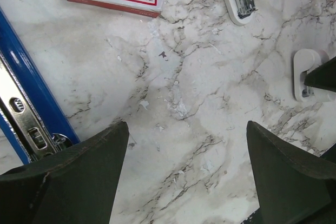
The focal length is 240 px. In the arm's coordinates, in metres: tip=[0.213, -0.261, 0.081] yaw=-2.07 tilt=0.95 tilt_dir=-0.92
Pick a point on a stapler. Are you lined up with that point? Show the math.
Stapler: pixel (18, 106)
Spot straight below the gripper: (151, 115)
Error right in the picture ≈ -0.092 m
Error up in the picture ≈ 0.014 m
Picture right, in the arm's axes = (cos(yaw), sin(yaw)) = (cos(-2.07), sin(-2.07)) = (-0.479, -0.878)
Picture up, in the arm's axes = (-sin(yaw), cos(yaw)) = (0.878, -0.479)
Move = error right · picture right + error up · picture up = -0.092 · (-0.479, -0.878) + 0.014 · (0.878, -0.479) = (0.056, 0.074) m
New position = tip + move = (0.213, -0.261) + (0.056, 0.074) = (0.269, -0.187) m
Distance to move = √(0.056² + 0.074²) = 0.093 m
Lined up (within 0.02 m)? 0.093 ≥ 0.02, so no
